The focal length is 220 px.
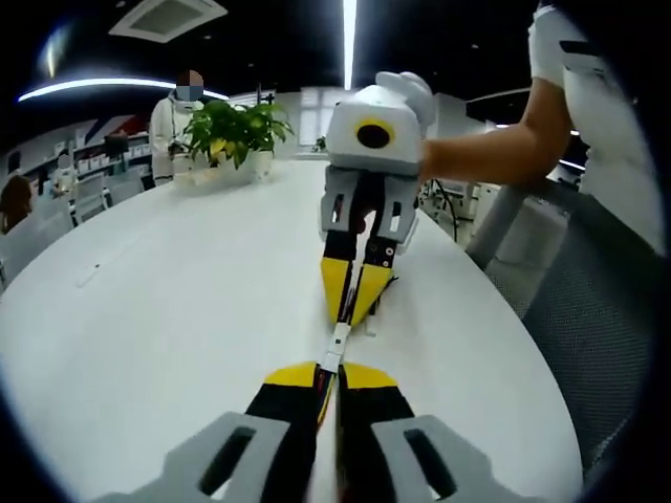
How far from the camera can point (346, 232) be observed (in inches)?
6.45

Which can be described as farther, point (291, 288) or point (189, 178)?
point (189, 178)

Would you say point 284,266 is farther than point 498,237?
No

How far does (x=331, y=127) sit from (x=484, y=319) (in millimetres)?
218

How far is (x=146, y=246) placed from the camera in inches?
10.77

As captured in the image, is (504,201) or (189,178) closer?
(504,201)

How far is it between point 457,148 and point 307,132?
206.65 inches

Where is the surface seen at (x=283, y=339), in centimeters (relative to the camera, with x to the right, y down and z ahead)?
(-3.7, 5.9, 15.7)

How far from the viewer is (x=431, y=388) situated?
0.120 metres

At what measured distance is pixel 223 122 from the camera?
0.519 meters

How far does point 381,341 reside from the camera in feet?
0.524

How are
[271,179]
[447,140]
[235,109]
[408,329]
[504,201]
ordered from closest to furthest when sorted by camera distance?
1. [408,329]
2. [447,140]
3. [504,201]
4. [235,109]
5. [271,179]

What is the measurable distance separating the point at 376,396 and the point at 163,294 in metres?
0.226

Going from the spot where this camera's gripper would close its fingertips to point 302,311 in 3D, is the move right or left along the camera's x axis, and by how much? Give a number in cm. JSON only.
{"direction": "left", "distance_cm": 2.4}

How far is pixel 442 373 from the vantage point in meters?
0.130

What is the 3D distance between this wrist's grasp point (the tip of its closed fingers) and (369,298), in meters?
0.045

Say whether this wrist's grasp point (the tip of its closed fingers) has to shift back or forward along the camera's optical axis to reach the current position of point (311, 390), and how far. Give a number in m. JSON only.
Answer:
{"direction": "back", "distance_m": 0.048}

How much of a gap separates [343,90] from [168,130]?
4687 millimetres

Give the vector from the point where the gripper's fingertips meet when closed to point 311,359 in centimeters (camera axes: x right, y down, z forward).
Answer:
(-1.2, 1.8, 1.7)

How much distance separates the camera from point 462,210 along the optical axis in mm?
2932

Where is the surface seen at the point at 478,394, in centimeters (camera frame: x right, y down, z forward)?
(10.2, 9.4, 10.9)

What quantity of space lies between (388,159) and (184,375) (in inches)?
8.53

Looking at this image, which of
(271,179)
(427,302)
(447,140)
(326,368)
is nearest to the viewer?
(326,368)

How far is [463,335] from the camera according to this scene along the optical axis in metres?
0.161

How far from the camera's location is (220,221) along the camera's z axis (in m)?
0.373

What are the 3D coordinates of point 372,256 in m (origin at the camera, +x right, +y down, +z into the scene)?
(0.028, -0.003, 0.157)

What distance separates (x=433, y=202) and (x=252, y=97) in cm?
470.7
